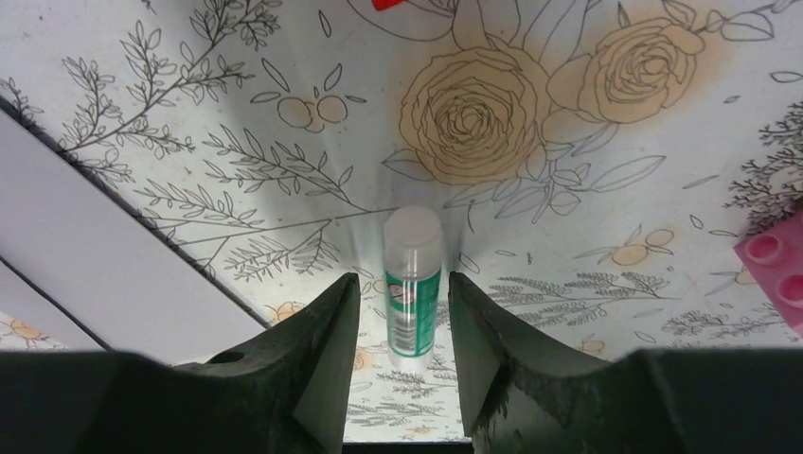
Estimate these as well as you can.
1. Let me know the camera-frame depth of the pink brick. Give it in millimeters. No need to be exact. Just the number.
125
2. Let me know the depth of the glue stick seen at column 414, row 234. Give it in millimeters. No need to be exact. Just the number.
130
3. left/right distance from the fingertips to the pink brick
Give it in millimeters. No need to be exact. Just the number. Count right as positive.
+114
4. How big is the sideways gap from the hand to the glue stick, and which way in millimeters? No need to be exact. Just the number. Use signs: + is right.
+4
